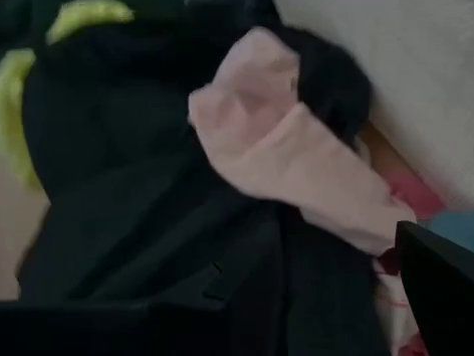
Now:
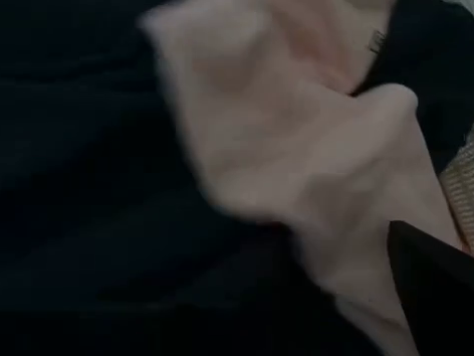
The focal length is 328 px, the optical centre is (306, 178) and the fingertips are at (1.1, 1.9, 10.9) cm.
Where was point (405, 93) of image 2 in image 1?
[298, 108]
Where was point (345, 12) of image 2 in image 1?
[272, 77]
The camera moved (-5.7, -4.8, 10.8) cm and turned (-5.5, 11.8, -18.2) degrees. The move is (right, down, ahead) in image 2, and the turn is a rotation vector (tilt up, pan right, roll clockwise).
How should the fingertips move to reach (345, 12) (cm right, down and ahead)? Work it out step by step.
In image 1: (272, 77)
Lens distortion: small
Corrected for the turn = (272, 77) rotated by (5.5, -11.8, 18.2) degrees = (241, 21)
Shift in x = 241 − 345 = -104 px
Pixels from centre = 241 − 306 = -65 px
Depth = (focal length × move right − pixels from centre × move ahead) / shift = (328 × (-5.7) − (-65) × 10.8) / (-104) = (-1869.6 − (-702)) / (-104) = -1167.6 / (-104) = 11.2 cm
Right of the camera = (x − centre x) × depth / focal length = (345 − 306) × 11.2 / 328 = 1.3 cm
Down from the camera = (y − centre y) × depth / focal length = (12 − 178) × 11.2 / 328 = -5.7 cm
From the fingertips = (right, down, depth) − fingertips = (1.3, -5.7, 11.2) − (1.1, 1.9, 10.9) = (0.2, -7.6, 0.3) cm
Would the fingertips close on that exact spot? no
